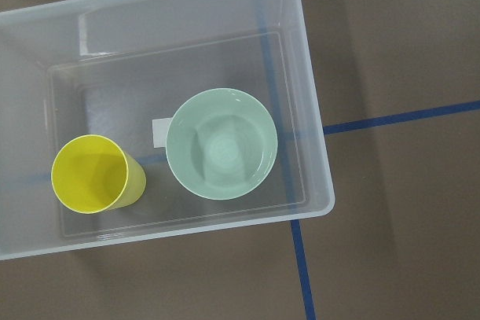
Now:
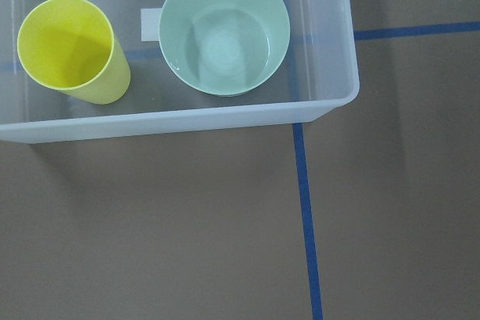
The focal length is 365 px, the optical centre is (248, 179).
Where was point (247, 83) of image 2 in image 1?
[246, 180]
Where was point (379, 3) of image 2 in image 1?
[360, 97]
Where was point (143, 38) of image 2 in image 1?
[155, 145]
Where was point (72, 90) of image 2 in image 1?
[99, 212]
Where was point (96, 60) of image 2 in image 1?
[116, 169]
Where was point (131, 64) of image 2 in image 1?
[146, 168]
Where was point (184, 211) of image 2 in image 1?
[198, 297]
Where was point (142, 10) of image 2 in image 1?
[153, 121]
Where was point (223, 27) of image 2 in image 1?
[222, 130]
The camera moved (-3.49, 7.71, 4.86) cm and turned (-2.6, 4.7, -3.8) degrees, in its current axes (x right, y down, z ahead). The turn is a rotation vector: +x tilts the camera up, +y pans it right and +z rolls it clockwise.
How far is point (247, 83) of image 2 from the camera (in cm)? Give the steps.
In image 1: (246, 180)
Lens distortion: small
Without the rotation = (246, 180) rotated by (2.6, -4.7, 3.8) degrees = (216, 162)
Shift in y = 162 − 83 = 79 px
Pixels from centre = 162 − 179 = -17 px
Depth = (focal length × move down − pixels from centre × move ahead) / shift = (365 × 7.71 − (-17) × 4.86) / 79 = (2814.15 − (-82.62)) / 79 = 2896.77 / 79 = 36.7 cm
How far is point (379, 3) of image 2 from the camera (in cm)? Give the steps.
In image 1: (360, 97)
Lens distortion: small
Without the rotation = (360, 97) rotated by (2.6, -4.7, 3.8) degrees = (335, 88)
Shift in y = 88 − 3 = 85 px
Pixels from centre = 88 − 179 = -91 px
Depth = (focal length × move down − pixels from centre × move ahead) / shift = (365 × 7.71 − (-91) × 4.86) / 85 = (2814.15 − (-442.26)) / 85 = 3256.41 / 85 = 38.3 cm
